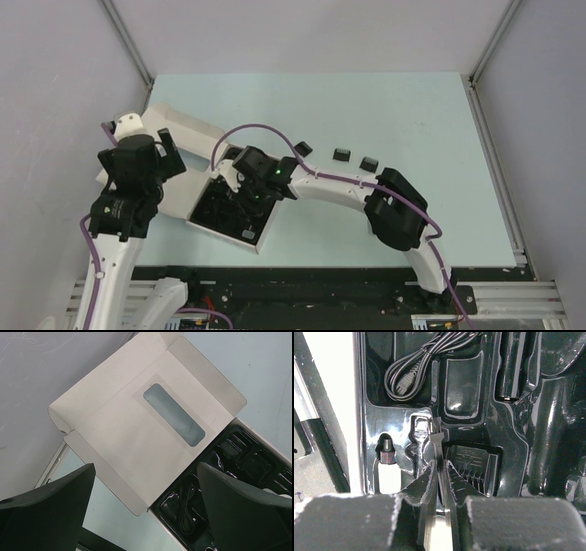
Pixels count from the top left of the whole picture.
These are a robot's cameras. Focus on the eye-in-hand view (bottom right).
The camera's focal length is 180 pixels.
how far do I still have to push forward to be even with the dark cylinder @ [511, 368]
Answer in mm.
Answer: 45
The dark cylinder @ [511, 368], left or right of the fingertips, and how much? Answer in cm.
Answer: right: 5.3
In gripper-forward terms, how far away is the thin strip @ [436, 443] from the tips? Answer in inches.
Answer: 0.4
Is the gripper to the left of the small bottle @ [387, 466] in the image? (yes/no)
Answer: no
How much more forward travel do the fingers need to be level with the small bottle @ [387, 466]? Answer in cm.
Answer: 0.6
